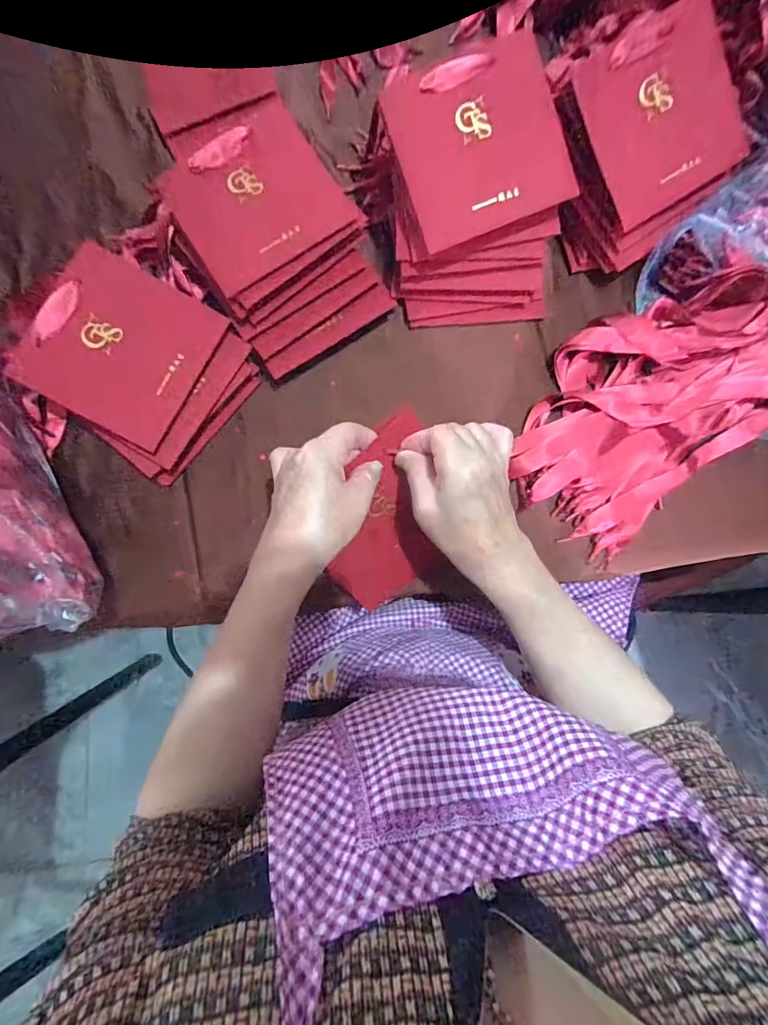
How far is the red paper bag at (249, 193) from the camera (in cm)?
42.5
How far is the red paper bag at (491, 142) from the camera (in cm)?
40.2
